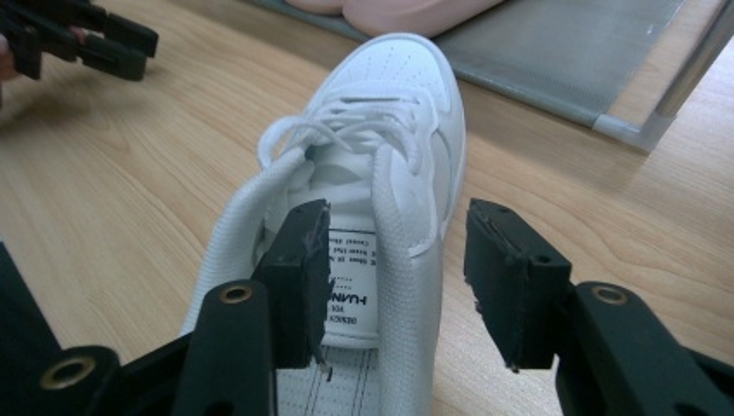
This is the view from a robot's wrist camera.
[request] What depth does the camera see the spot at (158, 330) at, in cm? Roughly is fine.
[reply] about 20 cm
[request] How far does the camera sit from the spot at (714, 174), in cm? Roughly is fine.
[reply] about 21 cm
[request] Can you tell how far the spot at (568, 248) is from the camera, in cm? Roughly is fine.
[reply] about 20 cm
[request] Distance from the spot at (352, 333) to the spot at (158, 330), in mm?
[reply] about 122 mm
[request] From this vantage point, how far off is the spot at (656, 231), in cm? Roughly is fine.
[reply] about 20 cm
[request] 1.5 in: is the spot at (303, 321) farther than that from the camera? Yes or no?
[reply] yes
